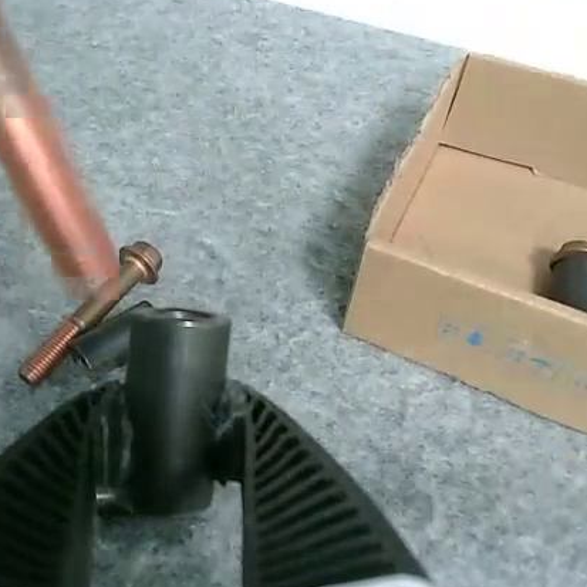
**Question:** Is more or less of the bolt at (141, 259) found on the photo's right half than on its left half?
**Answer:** less

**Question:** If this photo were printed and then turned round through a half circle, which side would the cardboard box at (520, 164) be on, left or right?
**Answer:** left

